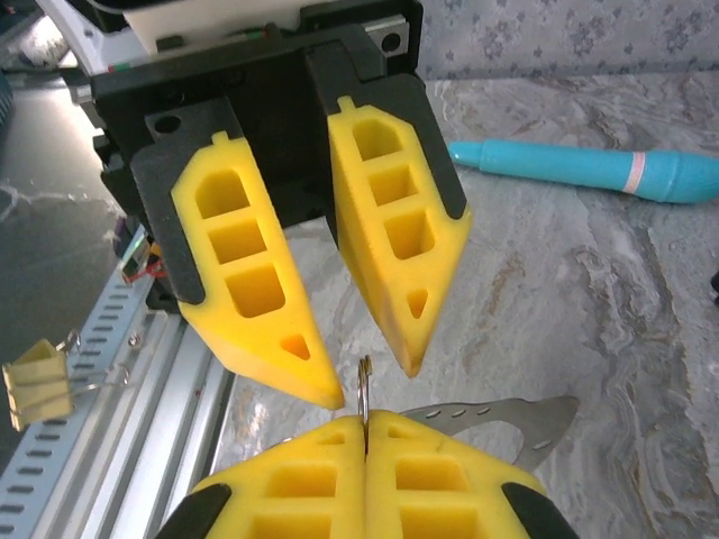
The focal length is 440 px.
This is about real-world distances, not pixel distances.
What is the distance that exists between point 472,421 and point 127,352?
0.262 meters

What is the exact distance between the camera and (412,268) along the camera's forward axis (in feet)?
0.324

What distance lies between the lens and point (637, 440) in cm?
27.0

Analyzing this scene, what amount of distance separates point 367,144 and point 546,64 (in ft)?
1.954

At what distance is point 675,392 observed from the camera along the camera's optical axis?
287 mm

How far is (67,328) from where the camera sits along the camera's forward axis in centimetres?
35.8

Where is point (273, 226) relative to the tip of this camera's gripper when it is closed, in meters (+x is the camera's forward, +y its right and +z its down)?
(0.004, -0.020, -0.045)

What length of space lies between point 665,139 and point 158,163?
529mm

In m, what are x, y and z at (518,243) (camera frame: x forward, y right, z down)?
(0.382, 0.137, -0.023)

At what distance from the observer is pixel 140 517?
0.864 ft

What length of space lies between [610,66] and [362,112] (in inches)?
24.75

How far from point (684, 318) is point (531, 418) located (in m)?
0.148

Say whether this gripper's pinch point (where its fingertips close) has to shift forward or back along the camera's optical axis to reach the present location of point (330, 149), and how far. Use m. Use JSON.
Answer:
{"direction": "forward", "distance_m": 0.021}

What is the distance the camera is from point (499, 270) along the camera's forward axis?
0.364 metres

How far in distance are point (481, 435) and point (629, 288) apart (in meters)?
0.175

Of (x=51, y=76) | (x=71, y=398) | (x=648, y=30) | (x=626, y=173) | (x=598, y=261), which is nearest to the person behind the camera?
(x=71, y=398)

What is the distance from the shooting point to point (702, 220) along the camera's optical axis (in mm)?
383

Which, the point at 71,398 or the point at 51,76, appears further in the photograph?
the point at 51,76

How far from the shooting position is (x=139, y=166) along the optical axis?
0.098 meters

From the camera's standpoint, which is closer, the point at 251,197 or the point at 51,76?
the point at 251,197

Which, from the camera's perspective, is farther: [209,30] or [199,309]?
[209,30]

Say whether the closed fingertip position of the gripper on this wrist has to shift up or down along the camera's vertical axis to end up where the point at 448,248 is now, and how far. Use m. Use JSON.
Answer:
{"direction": "up", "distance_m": 0.040}

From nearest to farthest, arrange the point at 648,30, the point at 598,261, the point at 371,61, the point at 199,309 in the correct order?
the point at 199,309, the point at 371,61, the point at 598,261, the point at 648,30

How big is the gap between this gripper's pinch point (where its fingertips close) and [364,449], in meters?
0.020

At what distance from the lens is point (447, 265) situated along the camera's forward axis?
10.0 cm

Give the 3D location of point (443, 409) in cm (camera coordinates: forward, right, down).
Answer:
(29.2, 5.5, 9.3)

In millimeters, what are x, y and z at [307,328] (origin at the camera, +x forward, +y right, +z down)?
(93, -11, 12)
